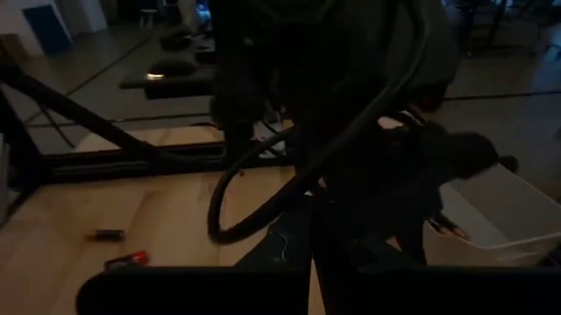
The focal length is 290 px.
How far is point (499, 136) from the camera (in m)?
2.094
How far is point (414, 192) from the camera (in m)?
0.160
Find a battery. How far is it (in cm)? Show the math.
Pixel: (135, 259)
Endpoints: (105, 263), (148, 257)
Span in pixels = sqrt((148 - 105)^2 + (263 - 257)^2) = 43 px
Physical span: about 5.1 cm
Distance from the camera = focal length * physical span / span in pixels = 290 * 5.1 / 43 = 34.4 cm
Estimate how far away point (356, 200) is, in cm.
16.0
